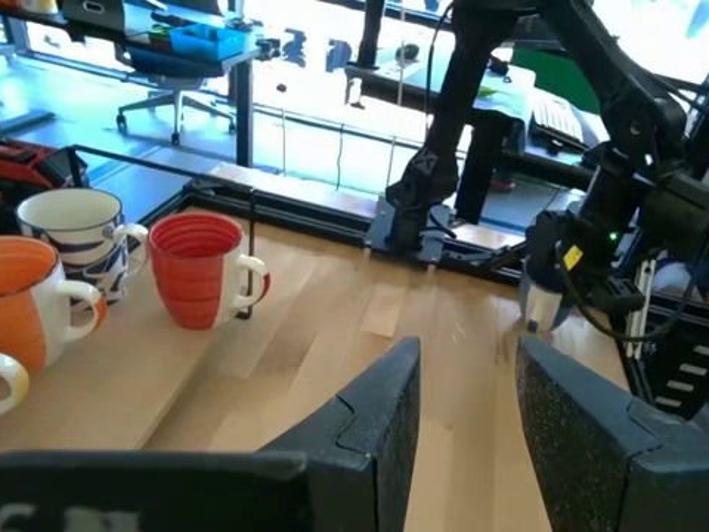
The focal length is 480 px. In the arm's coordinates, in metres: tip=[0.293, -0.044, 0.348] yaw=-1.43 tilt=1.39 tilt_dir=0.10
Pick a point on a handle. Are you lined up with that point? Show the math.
Handle: pixel (71, 288)
Going straight down, the gripper lands: below the image
Offset right in the image ≈ -0.268 m
Offset up in the image ≈ 0.252 m
Image right, in the arm's axes = (cos(yaw), sin(yaw)) = (cos(-1.43), sin(-1.43)) = (0.140, -0.990)
Image up, in the arm's axes = (-sin(yaw), cos(yaw)) = (0.990, 0.140)
Move = offset right × image right + offset up × image up = -0.268 × (0.140, -0.990) + 0.252 × (0.990, 0.140) = (0.212, 0.301) m
New position = tip + move = (0.293, -0.044) + (0.212, 0.301) = (0.505, 0.257) m
Distance to move = √(0.212² + 0.301²) = 0.368 m
Lined up (within 0.02 m)? 0.368 ≥ 0.02, so no
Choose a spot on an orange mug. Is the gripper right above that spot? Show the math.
Orange mug: pixel (12, 309)
Going straight down, the gripper lands: below the image
Offset right in the image ≈ -0.290 m
Offset up in the image ≈ 0.216 m
Image right, in the arm's axes = (cos(yaw), sin(yaw)) = (cos(-1.43), sin(-1.43)) = (0.140, -0.990)
Image up, in the arm's axes = (-sin(yaw), cos(yaw)) = (0.990, 0.140)
Move = offset right × image right + offset up × image up = -0.290 × (0.140, -0.990) + 0.216 × (0.990, 0.140) = (0.173, 0.317) m
New position = tip + move = (0.293, -0.044) + (0.173, 0.317) = (0.466, 0.273) m
Distance to move = √(0.173² + 0.317²) = 0.361 m
Lined up (within 0.02 m)? 0.361 ≥ 0.02, so no
